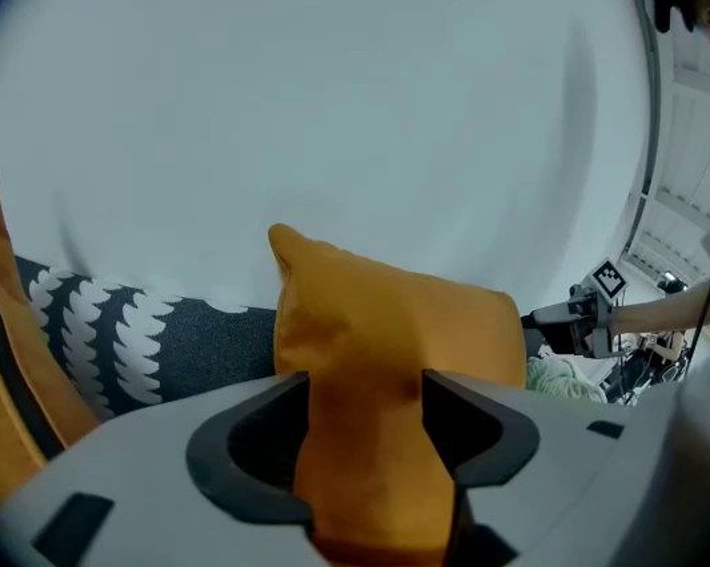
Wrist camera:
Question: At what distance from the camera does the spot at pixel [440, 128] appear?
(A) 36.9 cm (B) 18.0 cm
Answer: (B)

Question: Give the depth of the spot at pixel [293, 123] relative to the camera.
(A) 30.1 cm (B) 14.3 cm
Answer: (B)

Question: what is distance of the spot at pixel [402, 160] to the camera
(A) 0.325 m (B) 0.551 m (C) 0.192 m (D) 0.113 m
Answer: (C)

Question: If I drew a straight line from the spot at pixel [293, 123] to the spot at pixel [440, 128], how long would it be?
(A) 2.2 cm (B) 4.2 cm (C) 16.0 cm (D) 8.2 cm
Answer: (C)

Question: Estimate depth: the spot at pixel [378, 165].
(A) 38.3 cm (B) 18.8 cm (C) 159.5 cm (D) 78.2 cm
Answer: (B)

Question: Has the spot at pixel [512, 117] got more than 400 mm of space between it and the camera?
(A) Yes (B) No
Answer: (B)

